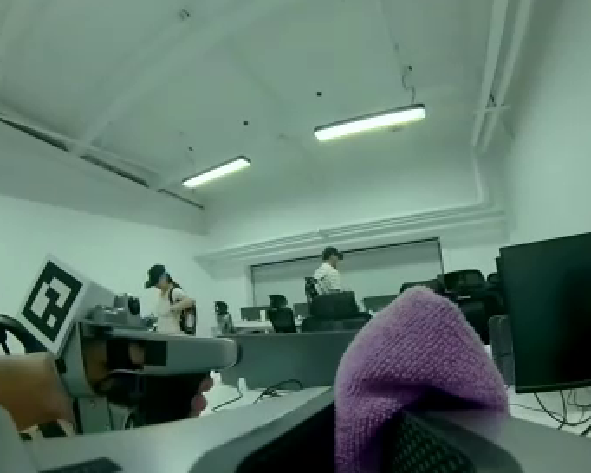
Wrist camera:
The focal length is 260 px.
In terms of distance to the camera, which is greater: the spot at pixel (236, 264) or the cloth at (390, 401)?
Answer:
The spot at pixel (236, 264) is deeper.
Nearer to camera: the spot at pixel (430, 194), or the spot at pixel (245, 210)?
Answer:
Going with the spot at pixel (430, 194).
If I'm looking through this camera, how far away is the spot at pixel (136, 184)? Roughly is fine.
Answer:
About 15 ft from the camera.
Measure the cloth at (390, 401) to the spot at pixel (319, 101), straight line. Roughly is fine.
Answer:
About 12 ft.
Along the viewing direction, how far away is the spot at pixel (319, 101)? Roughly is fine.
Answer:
Maybe 10 ft.
